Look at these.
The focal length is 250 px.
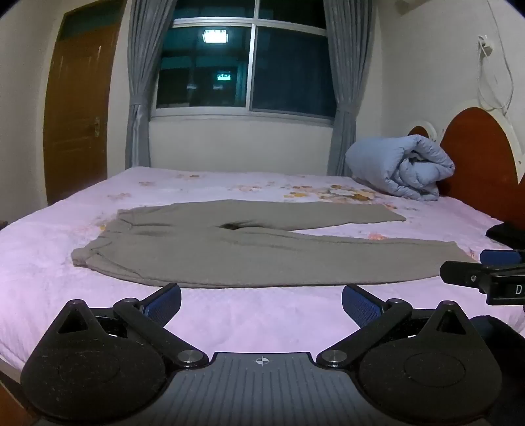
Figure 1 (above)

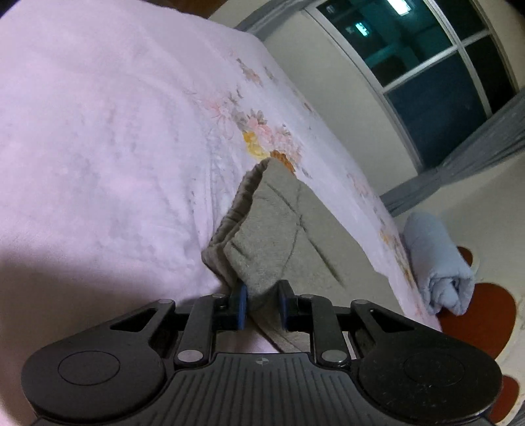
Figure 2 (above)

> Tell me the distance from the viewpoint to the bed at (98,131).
0.11 metres
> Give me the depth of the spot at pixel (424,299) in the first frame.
0.32 metres
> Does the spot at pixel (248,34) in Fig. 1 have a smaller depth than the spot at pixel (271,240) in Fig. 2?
nope
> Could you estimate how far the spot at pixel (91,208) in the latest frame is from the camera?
0.10 metres
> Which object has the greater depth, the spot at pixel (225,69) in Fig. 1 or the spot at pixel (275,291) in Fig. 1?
the spot at pixel (225,69) in Fig. 1
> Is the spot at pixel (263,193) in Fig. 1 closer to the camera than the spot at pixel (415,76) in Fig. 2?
yep
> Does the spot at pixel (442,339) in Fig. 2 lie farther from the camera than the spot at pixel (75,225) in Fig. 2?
nope
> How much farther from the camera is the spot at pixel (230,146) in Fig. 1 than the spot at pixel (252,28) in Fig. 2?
0.76 metres
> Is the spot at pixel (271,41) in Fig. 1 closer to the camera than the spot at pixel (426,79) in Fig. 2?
nope
